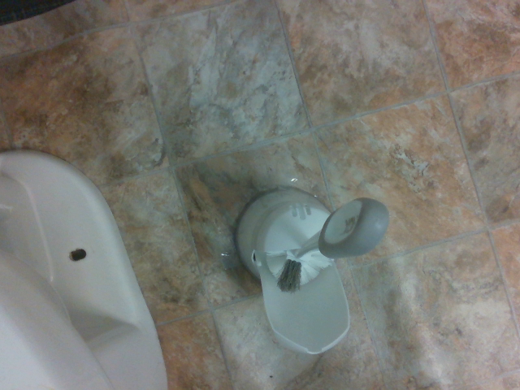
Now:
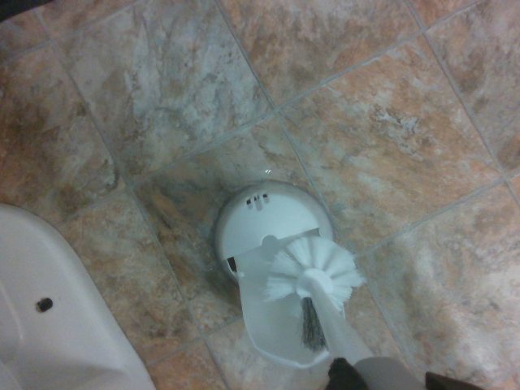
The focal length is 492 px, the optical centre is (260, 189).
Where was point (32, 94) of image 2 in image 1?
[103, 66]
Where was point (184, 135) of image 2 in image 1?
[229, 132]
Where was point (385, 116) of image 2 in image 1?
[402, 155]
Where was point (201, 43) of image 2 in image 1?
[261, 57]
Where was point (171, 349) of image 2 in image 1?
[180, 315]
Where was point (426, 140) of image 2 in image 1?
[431, 183]
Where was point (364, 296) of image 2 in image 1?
[353, 302]
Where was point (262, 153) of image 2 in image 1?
[293, 163]
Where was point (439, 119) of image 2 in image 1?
[445, 167]
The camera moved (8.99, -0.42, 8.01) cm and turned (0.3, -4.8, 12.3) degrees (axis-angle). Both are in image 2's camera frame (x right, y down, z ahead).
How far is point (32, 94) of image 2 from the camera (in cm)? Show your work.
Same point in image 1: (103, 66)
Lens distortion: small
Corrected for the turn = (103, 66) rotated by (-0.3, 4.8, -12.3) degrees = (126, 103)
Parallax in x = 126 − 32 = 94 px
Pixels from centre = 126 − 260 = -134 px
Depth = (focal length × move right − pixels from centre × move ahead) ÷ parallax = (492 × 8.99 − (-134) × 8.01) ÷ 94 = (4423.08 − (-1073.34)) ÷ 94 = 5496.42 ÷ 94 = 58.5 cm
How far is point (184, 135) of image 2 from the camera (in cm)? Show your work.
Same point in image 1: (229, 132)
Lens distortion: small
Corrected for the turn = (229, 132) rotated by (-0.3, 4.8, -12.3) degrees = (259, 138)
Parallax in x = 259 − 184 = 75 px
Pixels from centre = 259 − 260 = -1 px
Depth = (focal length × move right − pixels from centre × move ahead) ÷ parallax = (492 × 8.99 − (-1) × 8.01) ÷ 75 = (4423.08 − (-8.01)) ÷ 75 = 4431.09 ÷ 75 = 59.1 cm
